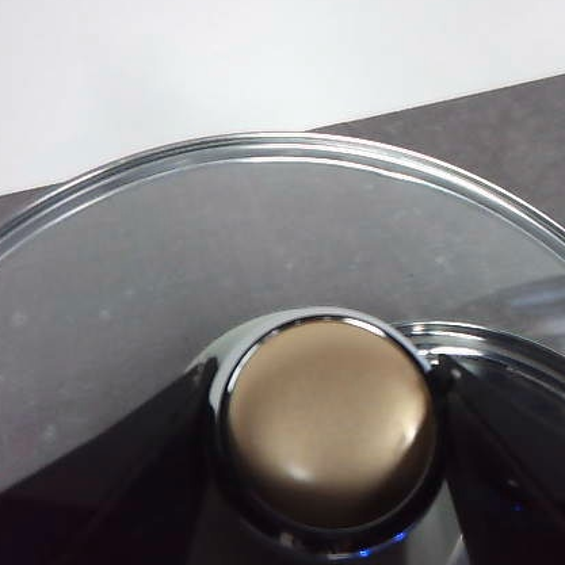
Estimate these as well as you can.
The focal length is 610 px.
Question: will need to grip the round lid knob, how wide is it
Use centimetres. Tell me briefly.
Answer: Around 3.7 centimeters across.

